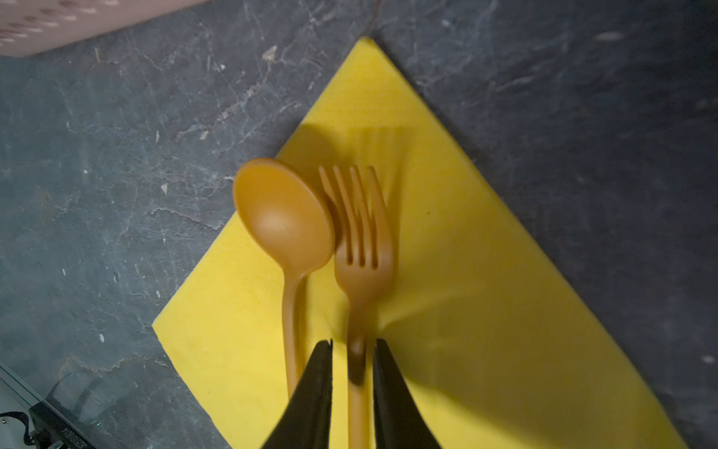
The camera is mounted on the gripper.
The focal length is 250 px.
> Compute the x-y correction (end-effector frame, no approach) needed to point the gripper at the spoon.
Move 0.9in to the left and 1.9in up.
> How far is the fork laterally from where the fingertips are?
Roughly 0.2in to the right for the fork.
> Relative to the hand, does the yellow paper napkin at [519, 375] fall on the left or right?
Right, I think.
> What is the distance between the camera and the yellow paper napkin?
The yellow paper napkin sits about 3.1in away.
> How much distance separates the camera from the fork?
The camera is 3.4in from the fork.
